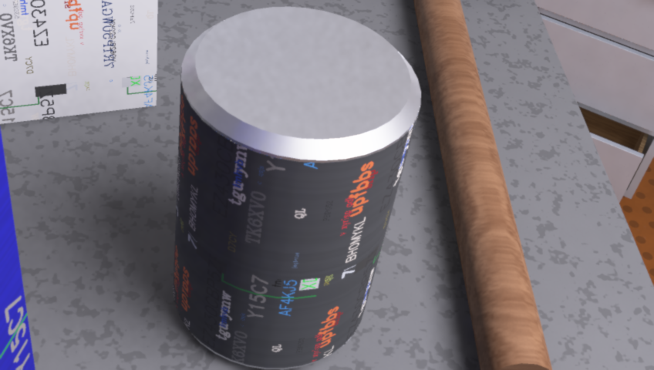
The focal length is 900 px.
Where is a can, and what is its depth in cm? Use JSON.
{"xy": [286, 180], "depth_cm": 25.5}
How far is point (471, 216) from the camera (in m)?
0.364
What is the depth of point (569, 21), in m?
1.673
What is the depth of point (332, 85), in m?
0.268
